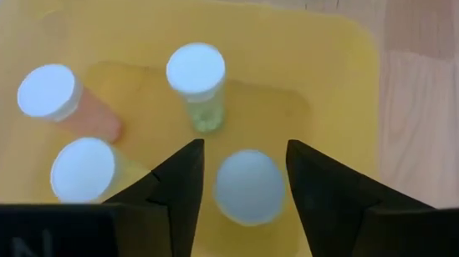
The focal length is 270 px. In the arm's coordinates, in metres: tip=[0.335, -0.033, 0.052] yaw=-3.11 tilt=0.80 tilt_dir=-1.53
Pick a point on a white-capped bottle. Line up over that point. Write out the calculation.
White-capped bottle: at (248, 187)
Where the gripper would land: (245, 157)
Error right in the image ≈ 0.000 m
Error up in the image ≈ -0.013 m
Image right, in the arm's axes = (cos(yaw), sin(yaw)) = (cos(-3.11), sin(-3.11)) = (-1.000, -0.032)
Image up, in the arm's axes = (-sin(yaw), cos(yaw)) = (0.032, -1.000)
Move = error right × image right + error up × image up = 0.000 × (-1.000, -0.032) + (-0.013) × (0.032, -1.000) = (0.000, 0.013) m
Target = tip + move = (0.335, -0.033) + (0.000, 0.013) = (0.335, -0.020) m
Distance to move = √(0.000² + 0.013²) = 0.013 m
Already lined up (within 0.02 m)? 0.013 < 0.02, so yes
